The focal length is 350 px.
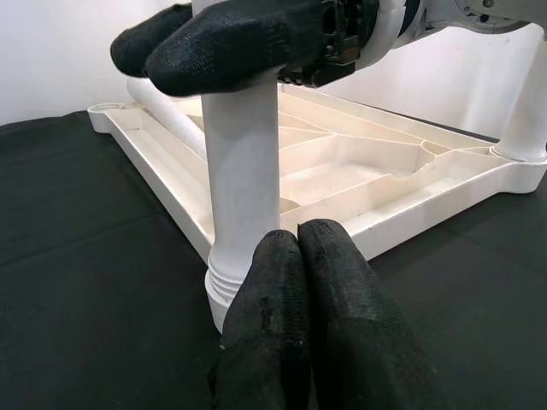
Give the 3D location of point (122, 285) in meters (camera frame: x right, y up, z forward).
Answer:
(-0.112, -0.060, 0.250)

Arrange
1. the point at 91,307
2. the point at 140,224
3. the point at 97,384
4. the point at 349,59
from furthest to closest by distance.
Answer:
the point at 140,224 → the point at 91,307 → the point at 97,384 → the point at 349,59

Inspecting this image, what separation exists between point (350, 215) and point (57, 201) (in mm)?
298

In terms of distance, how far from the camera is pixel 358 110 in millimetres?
475

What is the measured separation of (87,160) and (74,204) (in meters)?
0.111

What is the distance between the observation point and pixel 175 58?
0.321 feet

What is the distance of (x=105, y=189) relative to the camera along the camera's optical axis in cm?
37.4

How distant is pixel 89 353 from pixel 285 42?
205 millimetres

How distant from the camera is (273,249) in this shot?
80 mm

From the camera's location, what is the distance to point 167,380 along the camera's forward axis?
0.188m

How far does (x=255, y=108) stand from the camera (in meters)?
0.137

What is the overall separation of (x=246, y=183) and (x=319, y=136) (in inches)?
10.84

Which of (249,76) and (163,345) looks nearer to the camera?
(249,76)

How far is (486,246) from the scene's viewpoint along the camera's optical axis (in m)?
0.278

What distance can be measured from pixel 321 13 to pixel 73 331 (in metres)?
0.230

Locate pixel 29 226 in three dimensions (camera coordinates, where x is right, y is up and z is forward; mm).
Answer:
(-231, -21, 320)

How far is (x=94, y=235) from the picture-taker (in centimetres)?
30.3

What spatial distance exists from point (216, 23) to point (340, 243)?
71 mm

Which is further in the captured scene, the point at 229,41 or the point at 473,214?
the point at 473,214

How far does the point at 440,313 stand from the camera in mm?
224

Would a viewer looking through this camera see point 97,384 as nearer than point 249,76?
No

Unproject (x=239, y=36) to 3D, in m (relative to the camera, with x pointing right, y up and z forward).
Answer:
(-0.011, 0.049, 0.101)

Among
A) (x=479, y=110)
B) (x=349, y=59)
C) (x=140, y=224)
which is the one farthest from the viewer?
(x=479, y=110)
